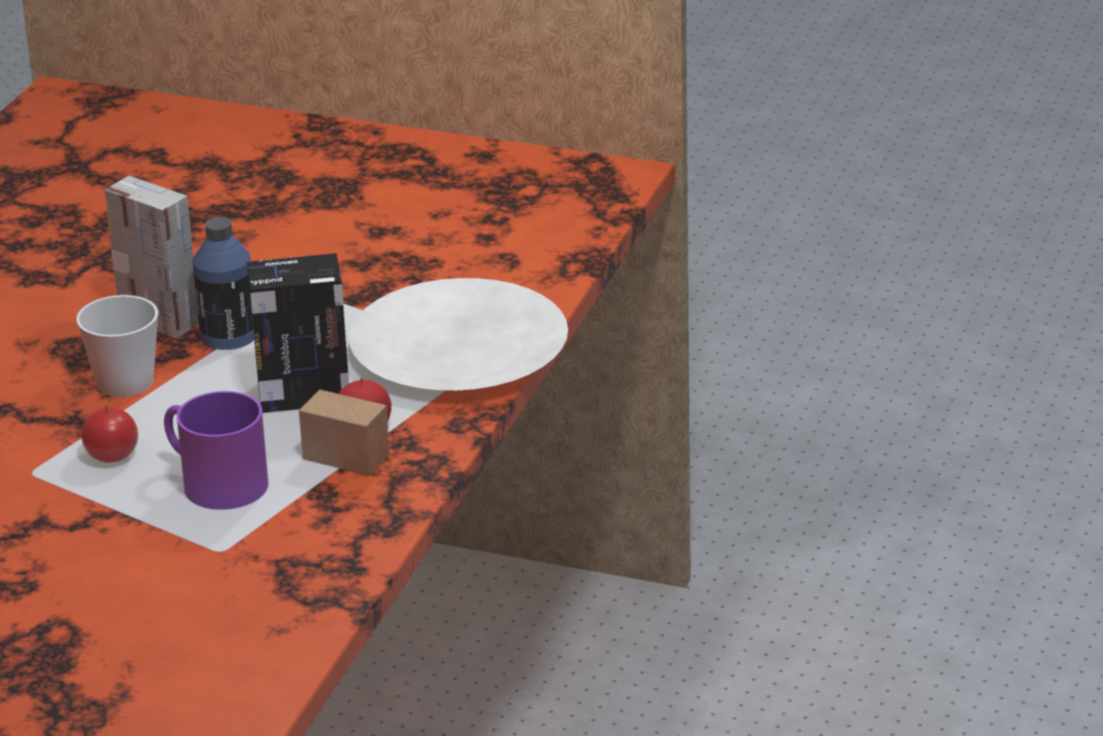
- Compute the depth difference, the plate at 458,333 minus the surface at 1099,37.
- approximately -6.9 feet
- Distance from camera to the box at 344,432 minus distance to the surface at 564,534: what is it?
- approximately -3.2 feet
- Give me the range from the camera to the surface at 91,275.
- approximately 12.4 feet
